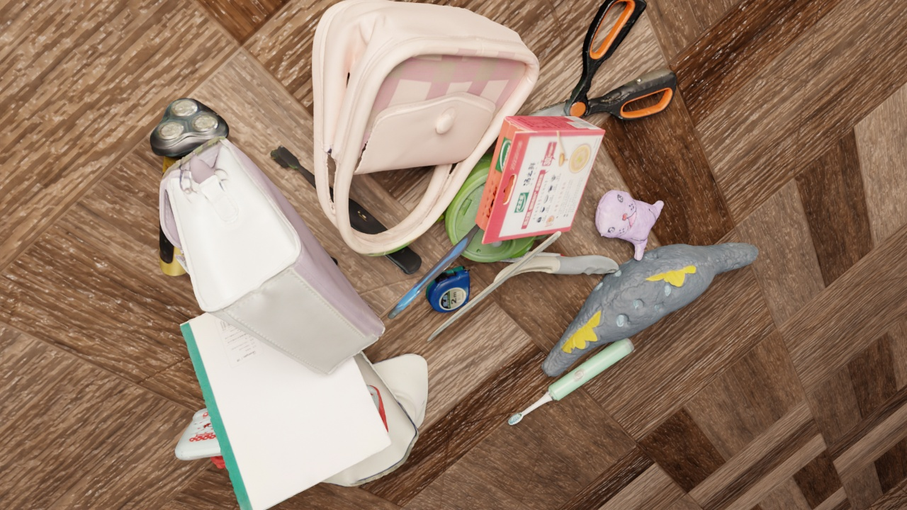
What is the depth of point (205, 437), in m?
0.638
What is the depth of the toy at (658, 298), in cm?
89.8
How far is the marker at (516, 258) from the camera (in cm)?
80.4
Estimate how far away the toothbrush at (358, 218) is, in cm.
66.7
